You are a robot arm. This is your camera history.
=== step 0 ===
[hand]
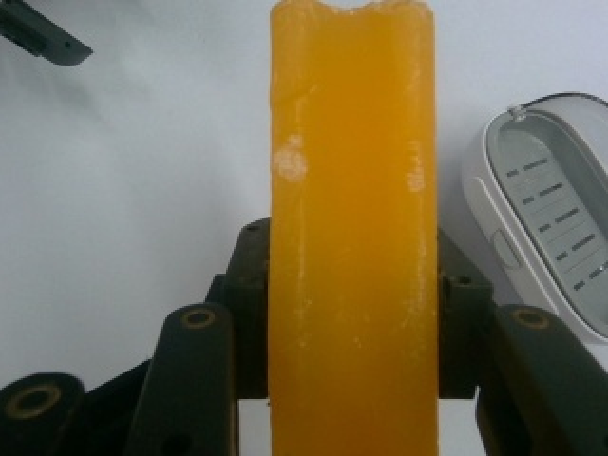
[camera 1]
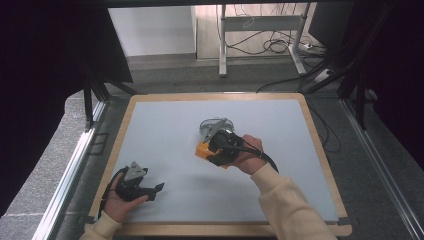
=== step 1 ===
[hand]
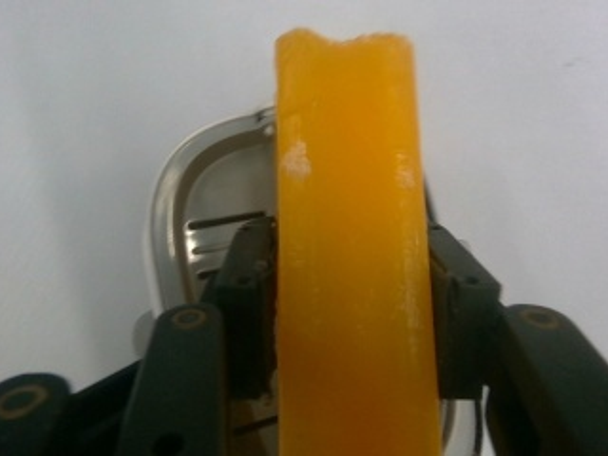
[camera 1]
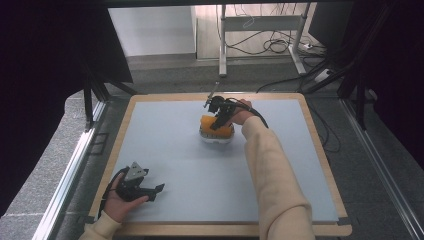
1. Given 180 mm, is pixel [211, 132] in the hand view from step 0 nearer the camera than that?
No.
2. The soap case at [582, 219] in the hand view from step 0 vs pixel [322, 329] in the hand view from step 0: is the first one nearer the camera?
No.
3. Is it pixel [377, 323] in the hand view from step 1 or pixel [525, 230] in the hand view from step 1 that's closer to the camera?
Pixel [377, 323] in the hand view from step 1, I think.
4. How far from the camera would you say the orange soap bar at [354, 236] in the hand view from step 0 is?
The orange soap bar at [354, 236] in the hand view from step 0 sits about 73 mm away.
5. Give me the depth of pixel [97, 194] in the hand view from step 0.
Close to 225 mm.
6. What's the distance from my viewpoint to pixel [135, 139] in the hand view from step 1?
About 174 mm.
